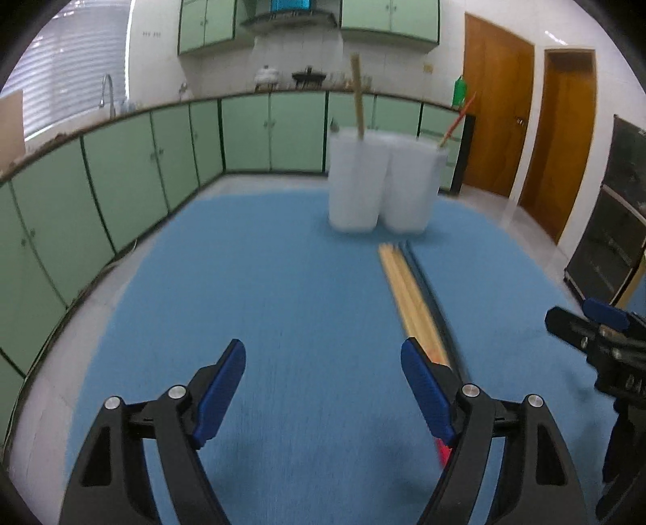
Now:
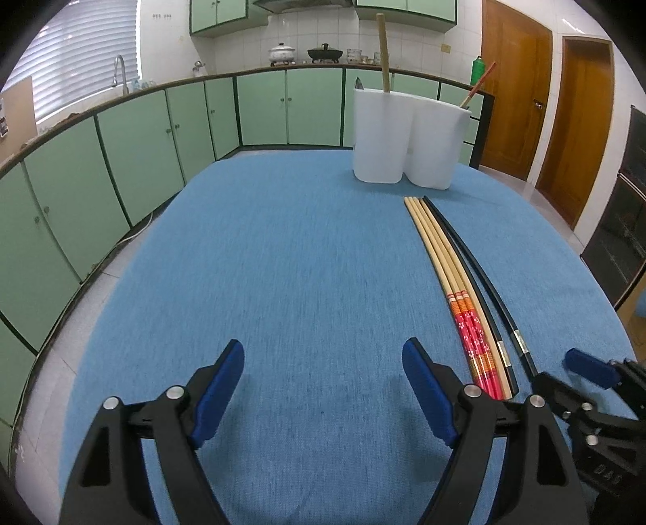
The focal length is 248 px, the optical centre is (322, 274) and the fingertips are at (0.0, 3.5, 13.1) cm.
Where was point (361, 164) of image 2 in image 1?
[336, 211]
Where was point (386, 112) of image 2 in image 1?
[361, 159]
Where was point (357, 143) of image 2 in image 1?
[332, 190]
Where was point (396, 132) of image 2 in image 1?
[371, 179]
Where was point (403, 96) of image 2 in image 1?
[379, 141]
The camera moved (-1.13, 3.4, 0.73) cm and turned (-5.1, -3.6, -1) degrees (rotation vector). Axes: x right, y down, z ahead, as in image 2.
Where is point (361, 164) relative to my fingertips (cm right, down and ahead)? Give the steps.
Same point in image 1: (336, 211)
Lens distortion: too large to triangulate
Estimated depth ≈ 29.3 cm
Right of the camera ≈ 5.0 cm
Down from the camera ≈ -14.1 cm
Offset = (right, down, depth) − fingertips = (5.0, -14.1, 29.3) − (0.0, 3.5, 13.1) = (5.0, -17.6, 16.2) cm
Is that point where the fingertips would close? no
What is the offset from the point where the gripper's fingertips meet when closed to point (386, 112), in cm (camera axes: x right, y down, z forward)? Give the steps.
Same point in image 1: (361, 159)
Lens distortion: too large to triangulate
Estimated depth ≈ 23.1 cm
Right of the camera ≈ 7.3 cm
Down from the camera ≈ -18.5 cm
Offset = (right, down, depth) − fingertips = (7.3, -18.5, 23.1) − (0.0, 3.5, 13.1) = (7.3, -22.0, 10.0) cm
Is that point where the fingertips would close? no
